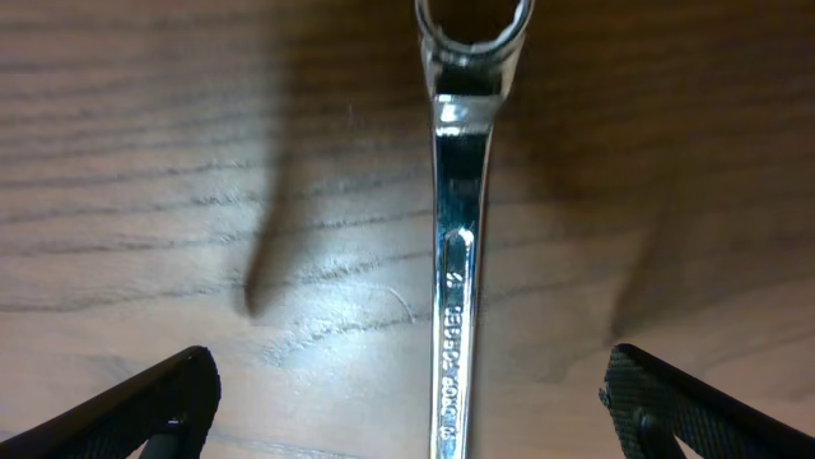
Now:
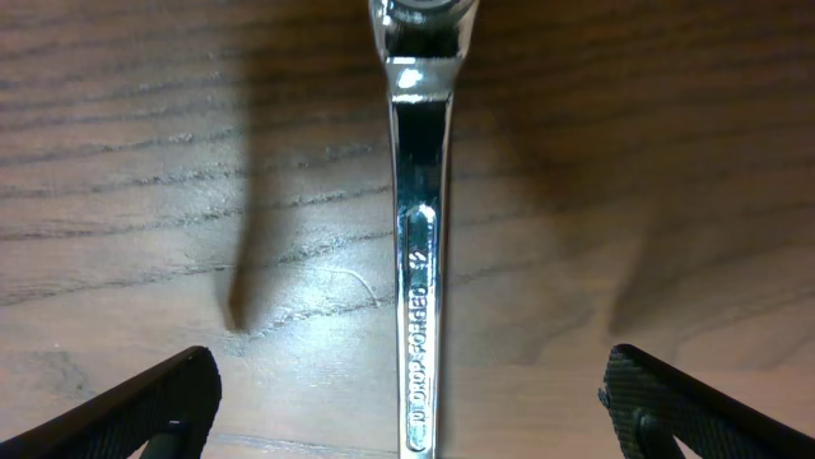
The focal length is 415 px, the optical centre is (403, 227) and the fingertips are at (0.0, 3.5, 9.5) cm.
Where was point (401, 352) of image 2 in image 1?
[435, 367]
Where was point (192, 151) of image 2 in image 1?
[247, 174]
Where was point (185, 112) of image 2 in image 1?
[243, 140]
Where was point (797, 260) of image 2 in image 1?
out of view
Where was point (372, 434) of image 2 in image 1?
[402, 447]
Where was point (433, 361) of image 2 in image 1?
[466, 377]
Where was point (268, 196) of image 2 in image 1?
[313, 217]
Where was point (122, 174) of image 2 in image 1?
[184, 194]
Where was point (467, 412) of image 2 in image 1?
[495, 428]
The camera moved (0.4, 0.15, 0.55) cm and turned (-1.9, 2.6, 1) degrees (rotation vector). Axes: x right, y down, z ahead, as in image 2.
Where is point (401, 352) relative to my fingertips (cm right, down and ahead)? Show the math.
Same point in image 1: (435, 367)
Lens distortion: small
With the camera's turn undone = (435, 367) rotated by (1.9, -2.6, -1) degrees = (418, 351)
Disparity in x = 418 - 401 = 17 px
Pixels from centre = 418 - 403 = 15 px
Depth = (focal length × move right - pixels from centre × move ahead) / disparity = (415 × 0.4 - 15 × 0.55) / 17 = (166 - 8.25) / 17 = 157.75 / 17 = 9.3 cm
Right of the camera = (x - centre x) × depth / focal length = (401 - 403) × 9.3 / 415 = 0.0 cm
Down from the camera = (y - centre y) × depth / focal length = (352 - 227) × 9.3 / 415 = 2.8 cm
From the fingertips = (right, down, depth) - fingertips = (0.0, 2.8, 9.3) - (0.0, 3.5, 9.5) = (0.0, -0.7, -0.2) cm
Between the fingers? yes
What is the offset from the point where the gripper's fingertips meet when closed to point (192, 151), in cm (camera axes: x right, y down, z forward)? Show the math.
Same point in image 1: (247, 174)
Lens distortion: small
With the camera's turn undone = (247, 174) rotated by (1.9, -2.6, -1) degrees = (223, 162)
Disparity in x = 223 - 192 = 31 px
Pixels from centre = 223 - 403 = -180 px
Depth = (focal length × move right - pixels from centre × move ahead) / disparity = (415 × 0.4 - (-180) × 0.55) / 31 = (166 - (-99)) / 31 = 265 / 31 = 8.5 cm
Right of the camera = (x - centre x) × depth / focal length = (192 - 403) × 8.5 / 415 = -4.3 cm
Down from the camera = (y - centre y) × depth / focal length = (151 - 227) × 8.5 / 415 = -1.6 cm
From the fingertips = (right, down, depth) - fingertips = (-4.3, -1.6, 8.5) - (0.0, 3.5, 9.5) = (-4.3, -5.1, -1.0) cm
Between the fingers? no
